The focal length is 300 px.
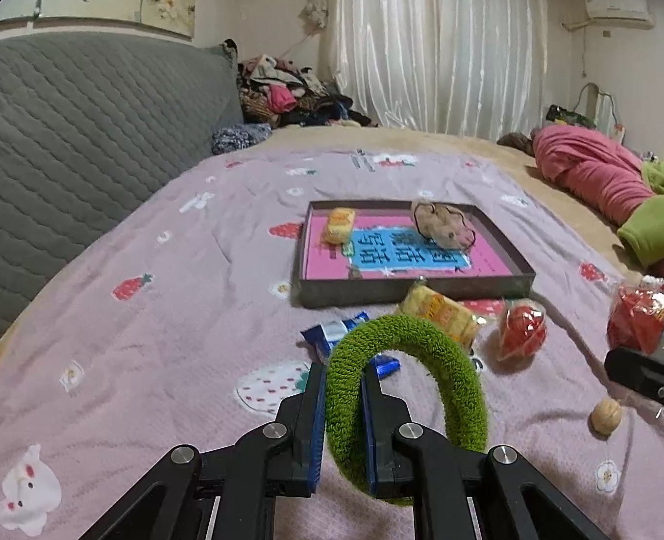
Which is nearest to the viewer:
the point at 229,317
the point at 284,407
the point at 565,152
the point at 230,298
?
the point at 284,407

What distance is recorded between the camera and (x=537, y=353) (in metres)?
0.247

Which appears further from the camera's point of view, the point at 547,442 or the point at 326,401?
the point at 547,442

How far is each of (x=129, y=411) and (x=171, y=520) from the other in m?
0.227

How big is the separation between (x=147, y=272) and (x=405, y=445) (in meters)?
0.422

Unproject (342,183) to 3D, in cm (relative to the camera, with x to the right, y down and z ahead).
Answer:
(2.1, -18.9, 64.5)

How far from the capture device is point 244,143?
1.184 meters

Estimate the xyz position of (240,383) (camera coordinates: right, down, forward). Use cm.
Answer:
(-7.9, 9.6, 24.0)

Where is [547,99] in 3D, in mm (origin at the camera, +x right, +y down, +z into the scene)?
(2212, -1864, 2214)

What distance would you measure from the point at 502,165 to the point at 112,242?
1233 millimetres

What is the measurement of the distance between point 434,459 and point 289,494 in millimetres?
39

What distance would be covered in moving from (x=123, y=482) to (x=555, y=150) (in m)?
1.229

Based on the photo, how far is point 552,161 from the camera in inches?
30.71

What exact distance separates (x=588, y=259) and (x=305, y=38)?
2.719 m

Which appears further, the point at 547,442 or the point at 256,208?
the point at 256,208

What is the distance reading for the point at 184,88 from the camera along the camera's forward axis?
3.040 ft

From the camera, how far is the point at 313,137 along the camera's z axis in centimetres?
130.9

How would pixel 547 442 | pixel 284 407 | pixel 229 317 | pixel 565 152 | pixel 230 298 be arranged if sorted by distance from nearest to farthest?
1. pixel 284 407
2. pixel 547 442
3. pixel 229 317
4. pixel 230 298
5. pixel 565 152

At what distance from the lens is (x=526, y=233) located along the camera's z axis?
1.597 ft

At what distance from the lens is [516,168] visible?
3.187ft

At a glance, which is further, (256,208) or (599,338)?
(256,208)

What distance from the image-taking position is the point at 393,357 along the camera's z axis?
26.7 centimetres

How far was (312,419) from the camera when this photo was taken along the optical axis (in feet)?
0.275
